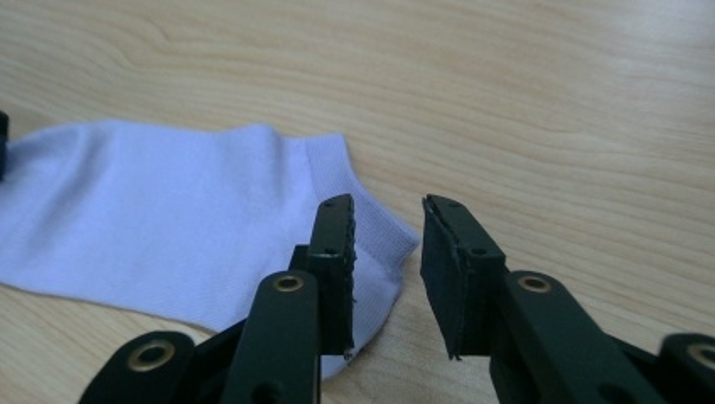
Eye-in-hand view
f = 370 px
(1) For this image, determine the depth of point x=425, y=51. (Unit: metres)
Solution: Approximately 0.195 m.
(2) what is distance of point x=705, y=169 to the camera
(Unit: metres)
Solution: Approximately 0.149 m.
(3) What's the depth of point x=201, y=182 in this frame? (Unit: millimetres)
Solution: Approximately 155 mm.
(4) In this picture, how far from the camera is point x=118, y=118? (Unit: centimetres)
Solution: Approximately 17.8 cm.
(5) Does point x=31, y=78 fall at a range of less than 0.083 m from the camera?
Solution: No.
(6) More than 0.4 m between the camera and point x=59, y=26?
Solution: No.
